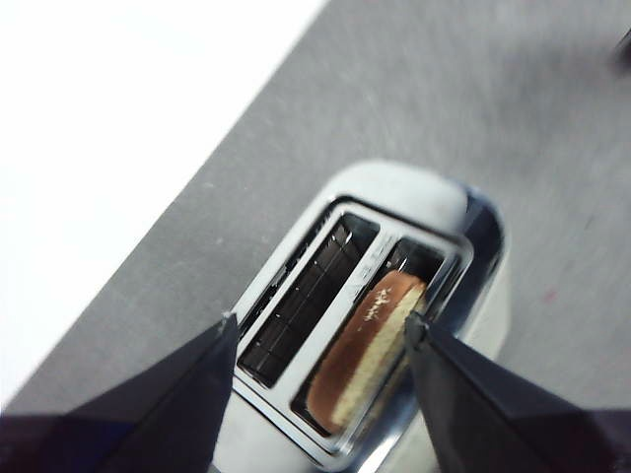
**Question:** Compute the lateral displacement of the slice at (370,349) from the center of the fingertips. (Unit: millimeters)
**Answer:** right 24 mm

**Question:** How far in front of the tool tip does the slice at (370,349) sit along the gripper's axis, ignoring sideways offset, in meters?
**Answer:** 0.10 m

